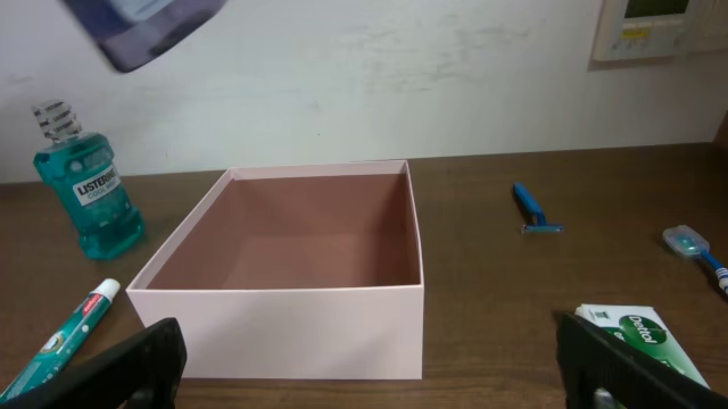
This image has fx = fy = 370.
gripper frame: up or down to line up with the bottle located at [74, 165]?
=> down
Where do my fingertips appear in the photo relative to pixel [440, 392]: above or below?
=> above
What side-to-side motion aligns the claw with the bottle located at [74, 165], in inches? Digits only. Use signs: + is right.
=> -11.9
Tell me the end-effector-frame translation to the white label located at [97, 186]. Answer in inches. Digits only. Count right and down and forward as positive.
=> [-11.5, 3.1, 11.8]
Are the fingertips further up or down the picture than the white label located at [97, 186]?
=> down
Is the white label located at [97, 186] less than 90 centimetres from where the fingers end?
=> yes
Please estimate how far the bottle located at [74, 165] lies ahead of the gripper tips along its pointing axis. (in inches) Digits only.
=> 11.4
